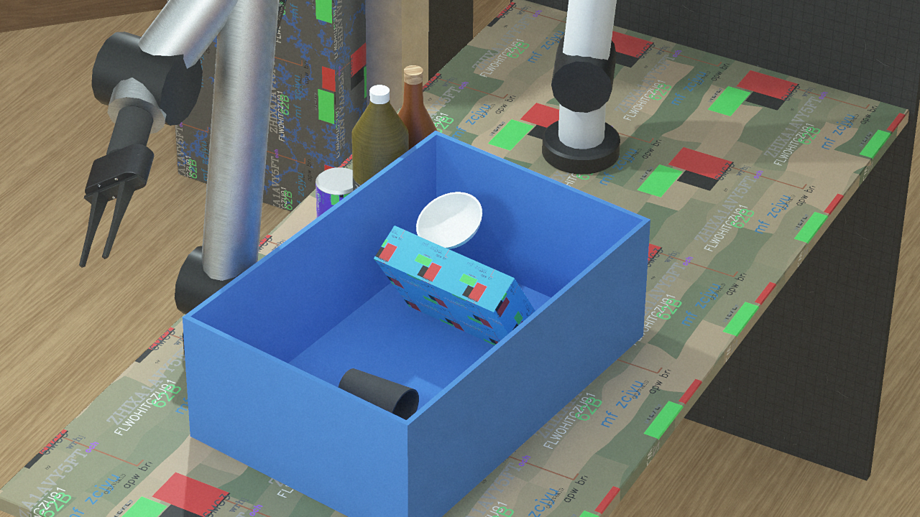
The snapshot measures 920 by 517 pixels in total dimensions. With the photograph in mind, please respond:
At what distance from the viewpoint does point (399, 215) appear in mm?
4158

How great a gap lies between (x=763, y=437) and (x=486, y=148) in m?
1.023

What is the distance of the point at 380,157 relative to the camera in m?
4.117

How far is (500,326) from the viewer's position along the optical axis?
3966 millimetres

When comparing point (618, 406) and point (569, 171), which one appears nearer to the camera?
point (618, 406)

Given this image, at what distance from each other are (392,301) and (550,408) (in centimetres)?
37.2

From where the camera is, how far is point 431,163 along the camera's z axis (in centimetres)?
418.3

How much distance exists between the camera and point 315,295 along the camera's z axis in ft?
13.257

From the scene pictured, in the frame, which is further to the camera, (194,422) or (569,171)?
(569,171)

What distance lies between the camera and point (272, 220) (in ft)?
19.096

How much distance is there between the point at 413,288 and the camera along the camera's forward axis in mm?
4048

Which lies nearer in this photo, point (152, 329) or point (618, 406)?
point (618, 406)

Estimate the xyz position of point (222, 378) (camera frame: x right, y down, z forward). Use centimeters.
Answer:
(-33.7, 17.1, 379.3)

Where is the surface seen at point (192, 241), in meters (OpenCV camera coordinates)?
(-0.575, -0.036, 5.753)

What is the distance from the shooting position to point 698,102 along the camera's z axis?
4.655 m

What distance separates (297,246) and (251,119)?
8.49 inches

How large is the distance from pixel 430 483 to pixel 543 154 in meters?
0.950
